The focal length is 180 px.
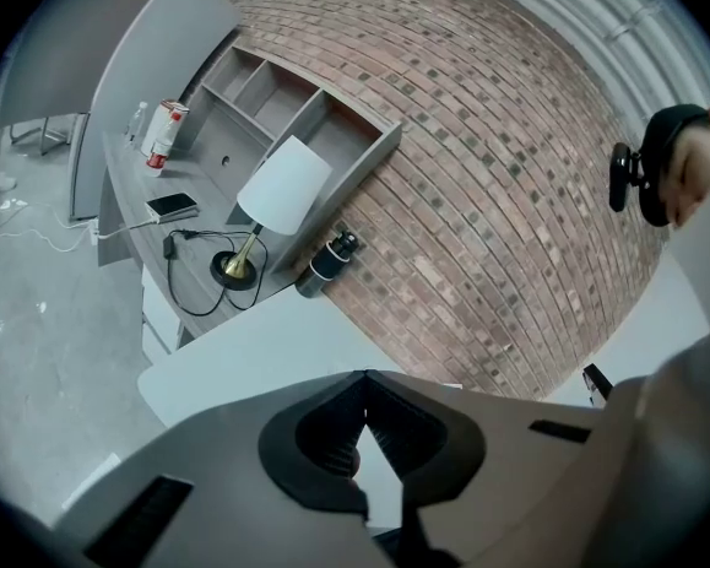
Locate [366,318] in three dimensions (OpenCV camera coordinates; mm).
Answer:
(42, 133, 709)

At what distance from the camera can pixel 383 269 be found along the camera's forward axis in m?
0.64

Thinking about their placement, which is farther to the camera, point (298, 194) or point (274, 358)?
point (274, 358)

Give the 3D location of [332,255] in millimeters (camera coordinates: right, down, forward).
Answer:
(-65, -83, 536)

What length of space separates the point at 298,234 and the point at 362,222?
21.9 cm

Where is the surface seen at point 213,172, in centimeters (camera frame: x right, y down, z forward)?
(-64.9, -50.6, 65.5)

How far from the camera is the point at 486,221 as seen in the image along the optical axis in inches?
20.36

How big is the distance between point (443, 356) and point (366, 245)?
1.766 ft

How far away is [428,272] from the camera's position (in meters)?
0.61

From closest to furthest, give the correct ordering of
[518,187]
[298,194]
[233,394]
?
[233,394] < [298,194] < [518,187]

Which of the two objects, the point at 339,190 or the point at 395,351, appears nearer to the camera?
the point at 339,190

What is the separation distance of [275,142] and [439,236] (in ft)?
1.98

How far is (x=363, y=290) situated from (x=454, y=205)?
43.0cm

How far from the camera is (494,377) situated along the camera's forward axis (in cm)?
65.8

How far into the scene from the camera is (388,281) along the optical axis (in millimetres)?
651

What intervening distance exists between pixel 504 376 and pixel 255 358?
96.5 centimetres

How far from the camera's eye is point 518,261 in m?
0.52

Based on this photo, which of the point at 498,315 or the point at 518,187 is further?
the point at 498,315

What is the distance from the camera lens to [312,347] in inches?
19.21

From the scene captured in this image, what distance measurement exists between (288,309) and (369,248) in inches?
13.12

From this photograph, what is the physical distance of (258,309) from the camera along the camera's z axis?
44.0 cm

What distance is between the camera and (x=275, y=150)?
0.48 metres

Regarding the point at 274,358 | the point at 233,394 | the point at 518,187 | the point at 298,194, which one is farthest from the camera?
the point at 518,187
